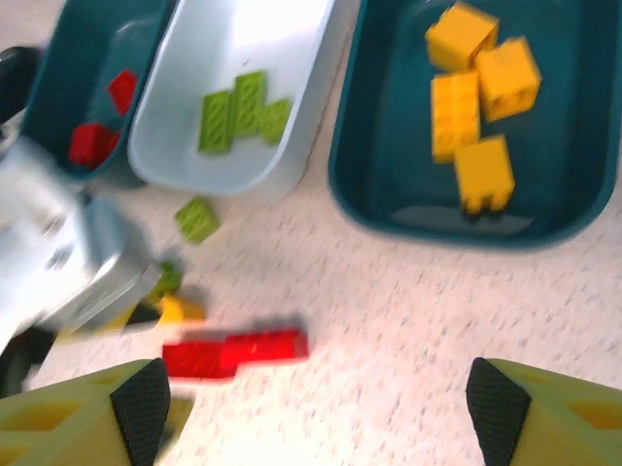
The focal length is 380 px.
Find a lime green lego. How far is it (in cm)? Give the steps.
Location: (197, 222)
Endpoints: (182, 232), (211, 208)
Size in the image = √((211 - 182)² + (232 - 208)²) = 38 px
Physical size ≈ 3.5 cm
Depth = focal length × physical size / size in the image = 380 × 3.5 / 38 = 35.0 cm
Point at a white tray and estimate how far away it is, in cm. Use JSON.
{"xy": [217, 41], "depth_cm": 39.9}
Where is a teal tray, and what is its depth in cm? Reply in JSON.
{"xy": [387, 184], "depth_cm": 30.8}
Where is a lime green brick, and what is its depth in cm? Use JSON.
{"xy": [249, 91], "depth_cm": 37.5}
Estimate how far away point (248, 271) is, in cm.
34.1
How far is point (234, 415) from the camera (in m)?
0.315
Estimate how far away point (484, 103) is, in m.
0.284
